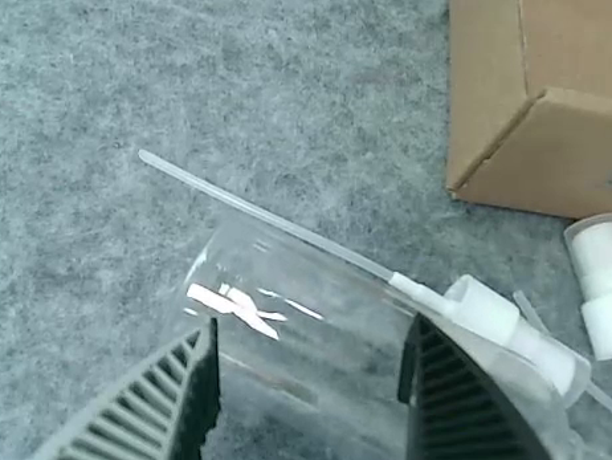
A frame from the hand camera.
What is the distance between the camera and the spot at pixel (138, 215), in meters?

The spot at pixel (138, 215) sits about 0.183 m away.

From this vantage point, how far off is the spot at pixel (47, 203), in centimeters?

18.1 cm, roughly.

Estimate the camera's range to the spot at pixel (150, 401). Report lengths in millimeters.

Somewhere near 102 mm.

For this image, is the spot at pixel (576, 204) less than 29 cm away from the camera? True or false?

true

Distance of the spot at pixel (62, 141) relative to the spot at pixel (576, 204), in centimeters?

roughly 17.0 cm

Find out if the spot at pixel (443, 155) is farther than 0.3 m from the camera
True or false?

false

